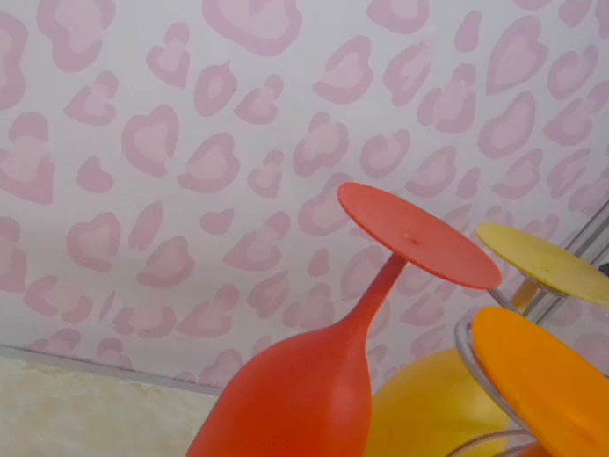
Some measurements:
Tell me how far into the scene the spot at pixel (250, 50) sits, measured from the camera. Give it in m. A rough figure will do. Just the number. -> 0.56
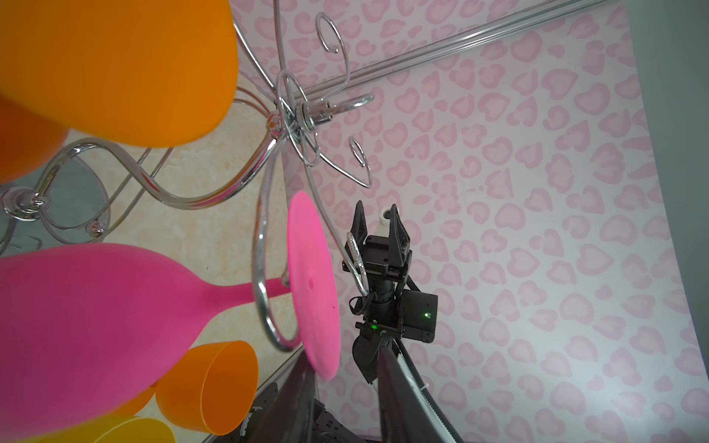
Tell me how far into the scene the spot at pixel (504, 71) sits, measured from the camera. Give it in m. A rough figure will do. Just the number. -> 0.66
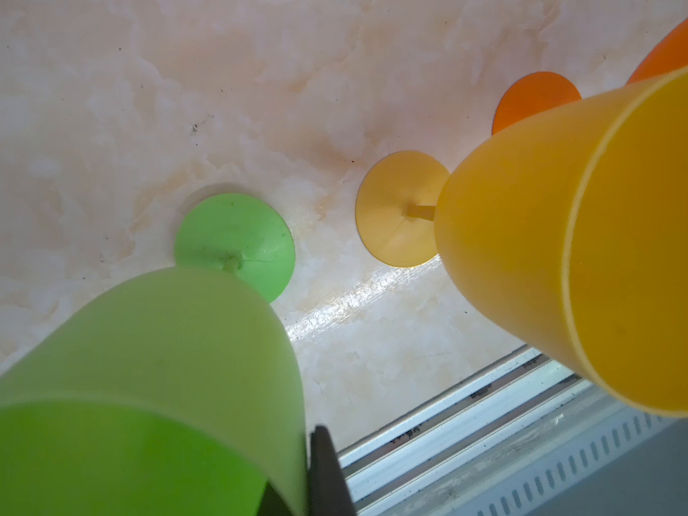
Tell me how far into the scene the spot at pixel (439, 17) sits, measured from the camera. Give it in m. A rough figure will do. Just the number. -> 0.24
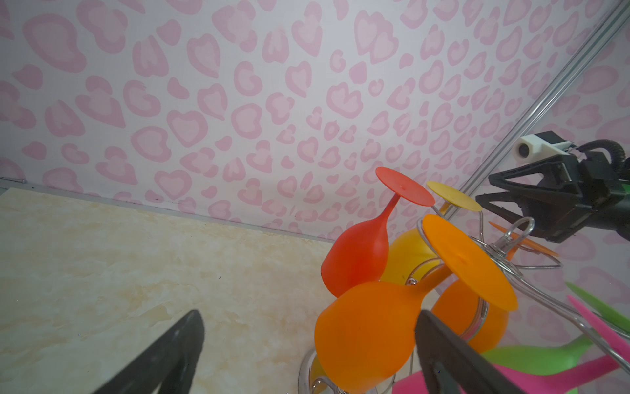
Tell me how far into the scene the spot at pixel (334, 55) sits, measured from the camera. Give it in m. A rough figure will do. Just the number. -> 0.47
